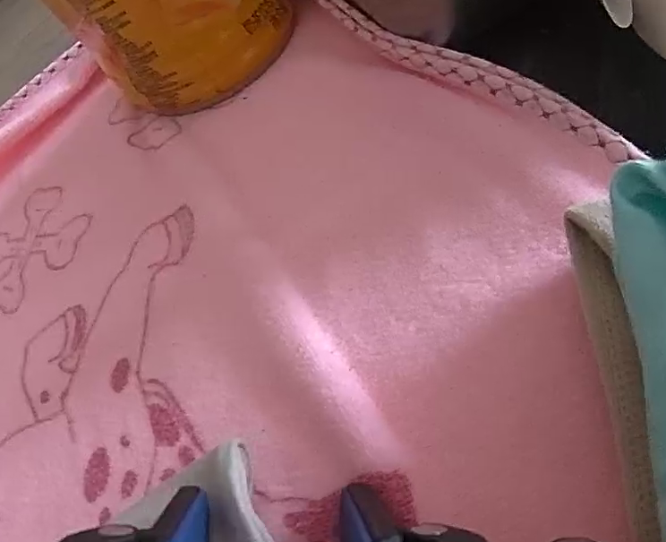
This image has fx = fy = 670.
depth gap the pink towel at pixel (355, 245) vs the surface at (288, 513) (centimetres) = 3.6
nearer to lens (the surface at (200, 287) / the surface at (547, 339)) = surface at (547, 339)
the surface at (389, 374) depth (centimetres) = 16.2
